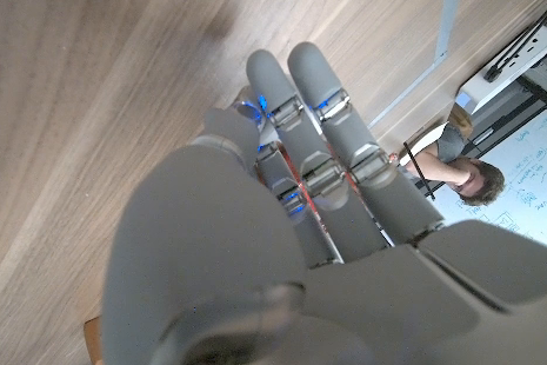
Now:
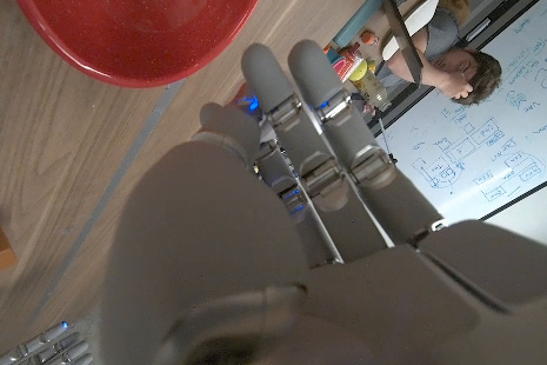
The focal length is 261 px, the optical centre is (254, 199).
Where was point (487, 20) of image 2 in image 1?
[490, 130]
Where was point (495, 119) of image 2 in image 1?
[509, 213]
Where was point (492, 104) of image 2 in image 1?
[504, 199]
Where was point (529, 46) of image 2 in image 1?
[532, 153]
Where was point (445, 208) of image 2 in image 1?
hidden
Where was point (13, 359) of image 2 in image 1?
out of view
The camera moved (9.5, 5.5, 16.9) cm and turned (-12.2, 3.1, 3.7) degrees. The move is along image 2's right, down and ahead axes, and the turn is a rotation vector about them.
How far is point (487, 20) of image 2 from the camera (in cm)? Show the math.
Match in image 1: (490, 130)
Lens distortion: small, but non-square pixels can throw off triangulation
Depth by eye ~ 146.8 cm
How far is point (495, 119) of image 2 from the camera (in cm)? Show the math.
Match in image 1: (509, 213)
Lens distortion: small, but non-square pixels can throw off triangulation
Depth by eye ~ 150.9 cm
